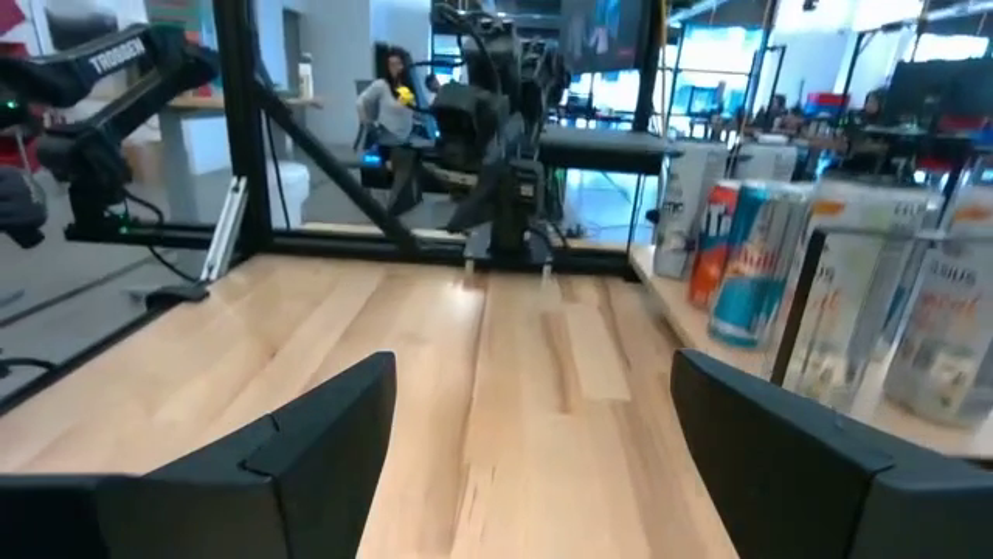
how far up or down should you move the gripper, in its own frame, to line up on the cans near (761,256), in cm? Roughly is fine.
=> down 7
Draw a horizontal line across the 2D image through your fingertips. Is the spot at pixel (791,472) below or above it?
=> below
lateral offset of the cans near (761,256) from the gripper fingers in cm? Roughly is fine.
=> right 20
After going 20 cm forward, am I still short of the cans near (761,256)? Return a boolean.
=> true
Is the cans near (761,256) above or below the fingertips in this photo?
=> above
